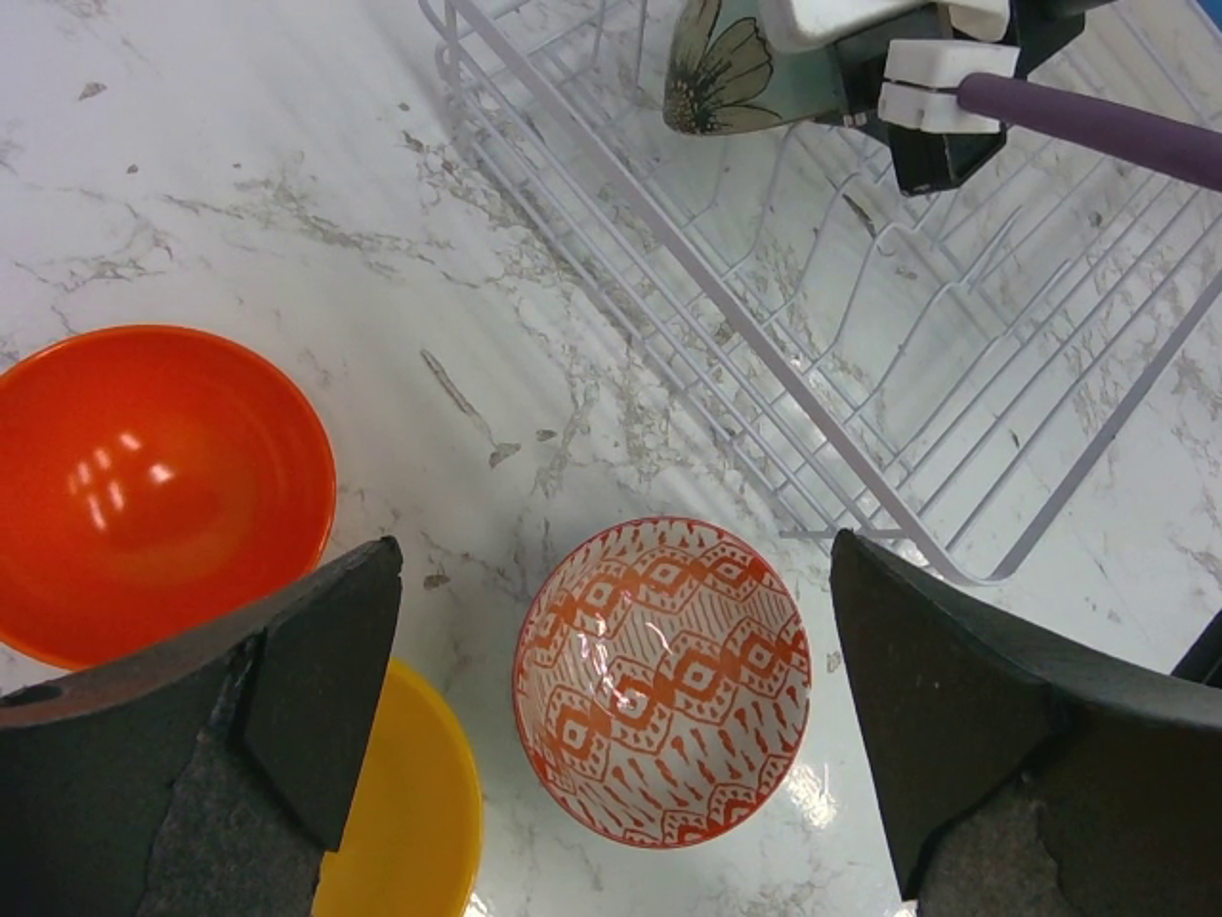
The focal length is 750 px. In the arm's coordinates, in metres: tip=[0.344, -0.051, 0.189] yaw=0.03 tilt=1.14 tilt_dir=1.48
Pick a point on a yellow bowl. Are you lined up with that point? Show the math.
Yellow bowl: at (405, 860)
Spot straight below the gripper: (530, 594)
Error right in the image: about -0.039 m
Error up in the image: about -0.087 m
Image right, in the arm's axes = (cos(yaw), sin(yaw)) = (cos(0.03), sin(0.03)) = (1.000, 0.030)
Image up, in the arm's axes = (-sin(yaw), cos(yaw)) = (-0.030, 1.000)
Move = error right * image right + error up * image up = -0.039 * (1.000, 0.030) + (-0.087) * (-0.030, 1.000) = (-0.036, -0.088) m
Target = tip + move = (0.344, -0.051) + (-0.036, -0.088) = (0.308, -0.139) m
Length of the move = sqrt((-0.036)^2 + (-0.088)^2) = 0.095 m
Lined up (within 0.02 m)? 0.095 >= 0.02, so no
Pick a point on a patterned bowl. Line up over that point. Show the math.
Patterned bowl: at (663, 660)
Spot straight below the gripper: (530, 594)
Error right in the image: about 0.064 m
Error up in the image: about -0.025 m
Image right, in the arm's axes = (cos(yaw), sin(yaw)) = (cos(0.03), sin(0.03)) = (1.000, 0.030)
Image up, in the arm's axes = (-sin(yaw), cos(yaw)) = (-0.030, 1.000)
Move = error right * image right + error up * image up = 0.064 * (1.000, 0.030) + (-0.025) * (-0.030, 1.000) = (0.065, -0.023) m
Target = tip + move = (0.344, -0.051) + (0.065, -0.023) = (0.409, -0.074) m
Length of the move = sqrt(0.065^2 + (-0.023)^2) = 0.069 m
Lined up before moving (within 0.02 m)? 0.069 >= 0.02, so no
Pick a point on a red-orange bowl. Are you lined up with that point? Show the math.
Red-orange bowl: at (167, 467)
Spot straight below the gripper: (530, 594)
Error right in the image: about -0.130 m
Error up in the image: about 0.045 m
Image right, in the arm's axes = (cos(yaw), sin(yaw)) = (cos(0.03), sin(0.03)) = (1.000, 0.030)
Image up, in the arm's axes = (-sin(yaw), cos(yaw)) = (-0.030, 1.000)
Move = error right * image right + error up * image up = -0.130 * (1.000, 0.030) + 0.045 * (-0.030, 1.000) = (-0.131, 0.041) m
Target = tip + move = (0.344, -0.051) + (-0.131, 0.041) = (0.213, -0.010) m
Length of the move = sqrt((-0.131)^2 + 0.041^2) = 0.137 m
Lined up (within 0.02 m)? 0.137 >= 0.02, so no
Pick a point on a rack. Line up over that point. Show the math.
Rack: at (919, 367)
Spot straight below the gripper: (530, 594)
Error right in the image: about 0.217 m
Error up in the image: about 0.127 m
Image right, in the arm's axes = (cos(yaw), sin(yaw)) = (cos(0.03), sin(0.03)) = (1.000, 0.030)
Image up, in the arm's axes = (-sin(yaw), cos(yaw)) = (-0.030, 1.000)
Move = error right * image right + error up * image up = 0.217 * (1.000, 0.030) + 0.127 * (-0.030, 1.000) = (0.213, 0.134) m
Target = tip + move = (0.344, -0.051) + (0.213, 0.134) = (0.557, 0.083) m
Length of the move = sqrt(0.213^2 + 0.134^2) = 0.252 m
Lined up before moving (within 0.02 m)? 0.252 >= 0.02, so no
